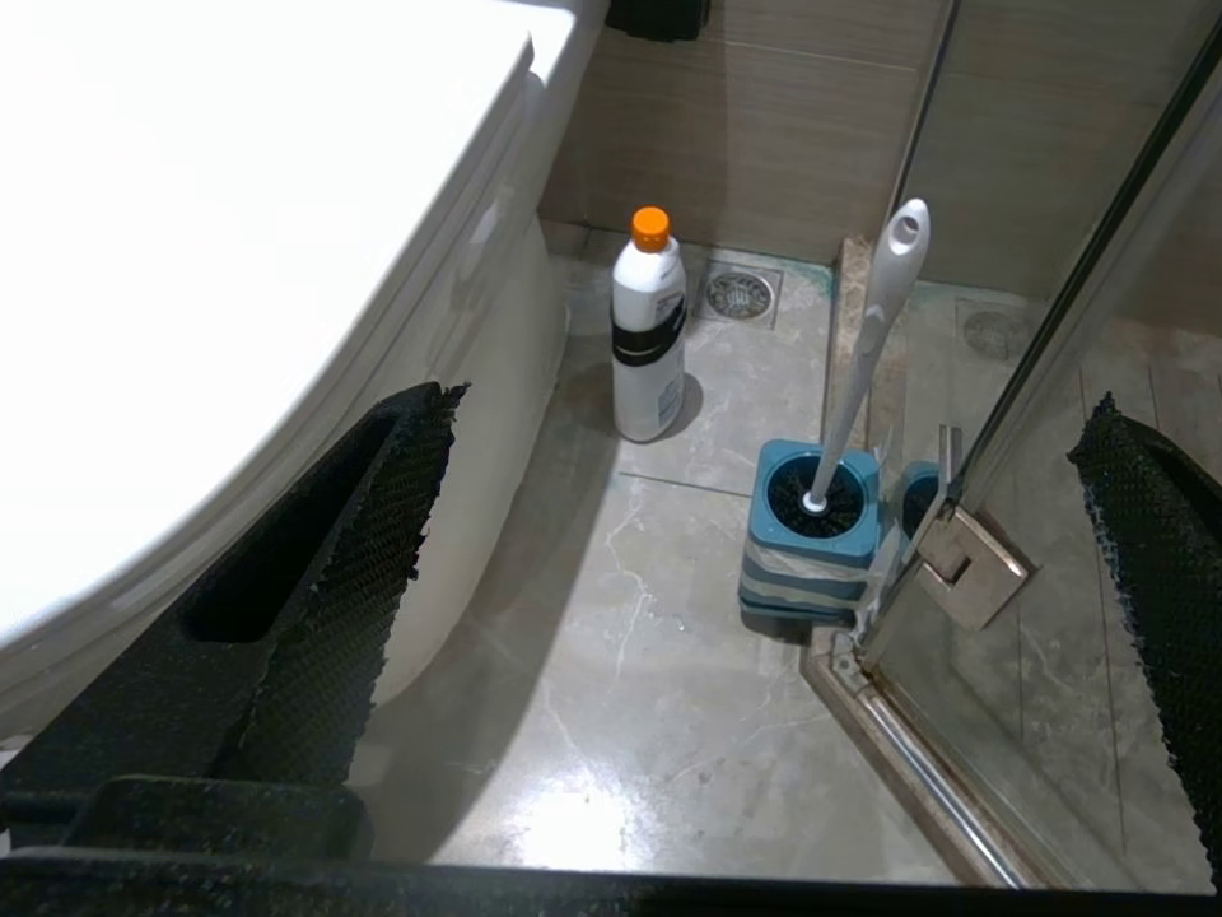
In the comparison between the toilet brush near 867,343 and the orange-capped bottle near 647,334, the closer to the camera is the toilet brush.
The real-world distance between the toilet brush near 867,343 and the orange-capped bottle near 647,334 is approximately 30 cm.
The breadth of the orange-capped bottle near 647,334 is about 7 cm.
